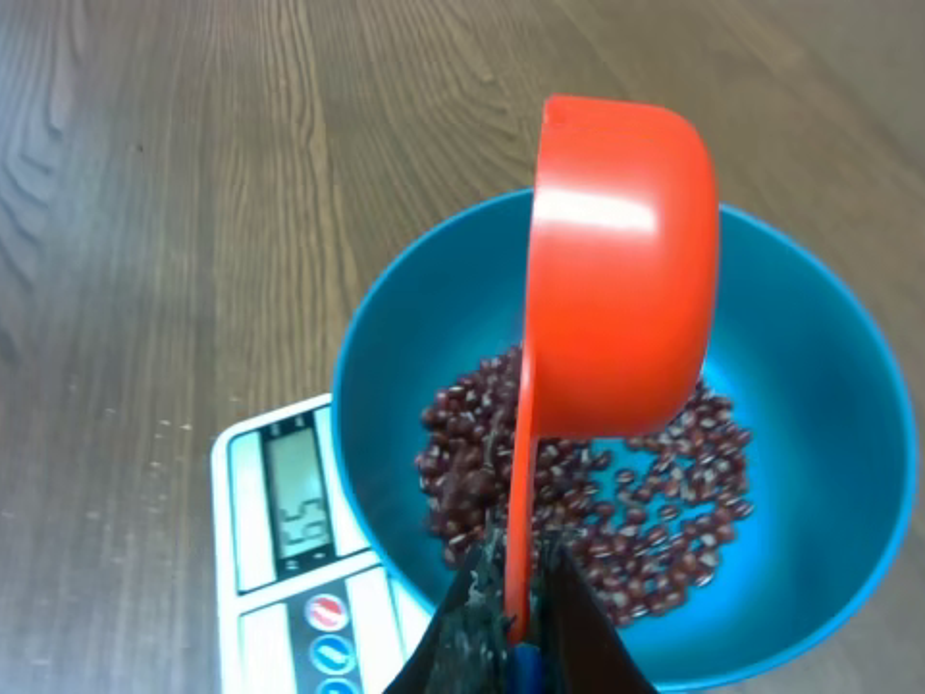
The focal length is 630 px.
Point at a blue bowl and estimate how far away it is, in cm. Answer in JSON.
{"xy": [800, 363], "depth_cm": 22.1}
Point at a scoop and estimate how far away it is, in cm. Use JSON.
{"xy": [621, 286], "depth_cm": 9.4}
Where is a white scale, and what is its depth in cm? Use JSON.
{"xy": [320, 619], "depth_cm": 21.9}
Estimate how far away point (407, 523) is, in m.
0.19
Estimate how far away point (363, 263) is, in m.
0.34
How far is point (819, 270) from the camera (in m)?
0.21
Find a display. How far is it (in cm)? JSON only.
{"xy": [299, 507], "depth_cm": 24.5}
